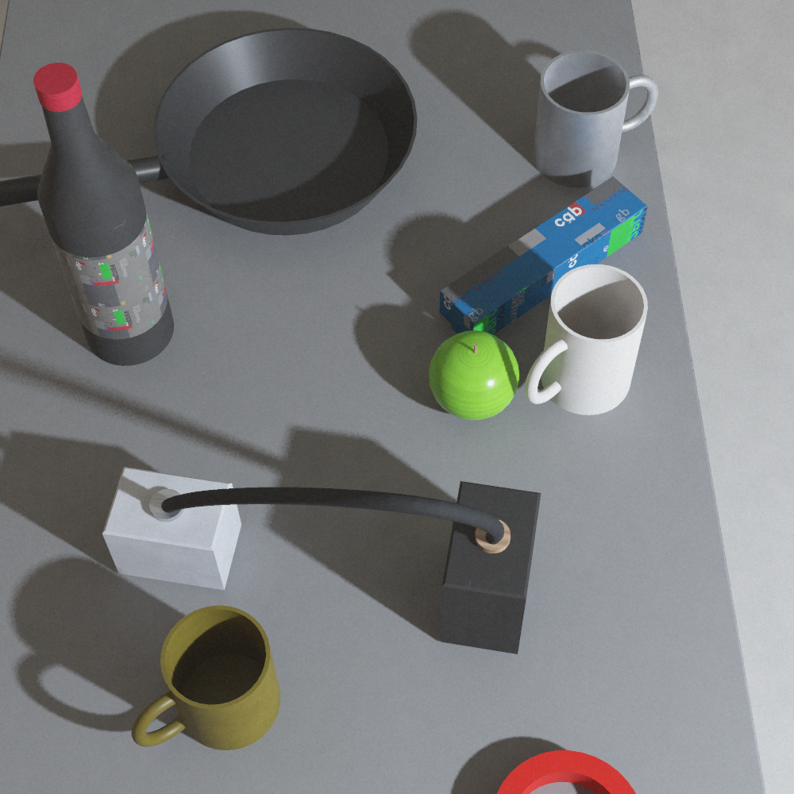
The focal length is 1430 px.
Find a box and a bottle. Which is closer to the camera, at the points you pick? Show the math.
Box: pixel (542, 260), depth ≈ 122.3 cm
Bottle: pixel (100, 229), depth ≈ 106.5 cm
Depths: 106.5 < 122.3
Closer: bottle
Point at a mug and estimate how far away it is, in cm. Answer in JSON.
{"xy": [215, 674], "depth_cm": 106.5}
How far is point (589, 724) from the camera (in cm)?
104.5
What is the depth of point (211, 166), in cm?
132.9
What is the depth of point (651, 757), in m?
1.032
